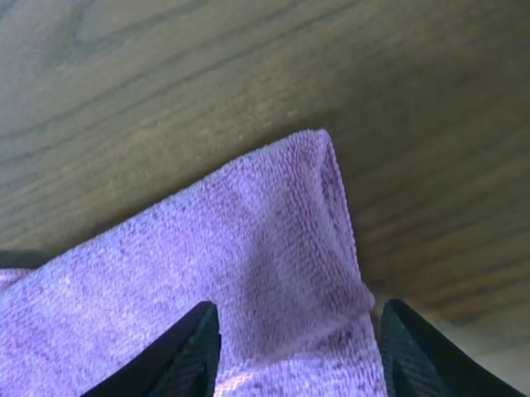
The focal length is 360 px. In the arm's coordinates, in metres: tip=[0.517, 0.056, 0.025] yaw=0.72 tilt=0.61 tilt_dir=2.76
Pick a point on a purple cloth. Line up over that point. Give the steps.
Purple cloth: pixel (241, 244)
Spot straight below the gripper: (314, 313)
Gap right in the picture ≈ -0.026 m
Gap up in the picture ≈ 0.022 m
Picture right, in the arm's axes = (cos(yaw), sin(yaw)) = (cos(0.72), sin(0.72)) = (0.752, 0.659)
Picture up, in the arm's axes = (-sin(yaw), cos(yaw)) = (-0.659, 0.752)
Move = gap right × picture right + gap up × picture up = -0.026 × (0.752, 0.659) + 0.022 × (-0.659, 0.752) = (-0.034, -0.001) m
Goal = tip + move = (0.517, 0.056) + (-0.034, -0.001) = (0.483, 0.055) m
Length of the move = √((-0.034)² + (-0.001)²) = 0.034 m
Already lined up (within 0.02 m)? 0.034 ≥ 0.02, so no
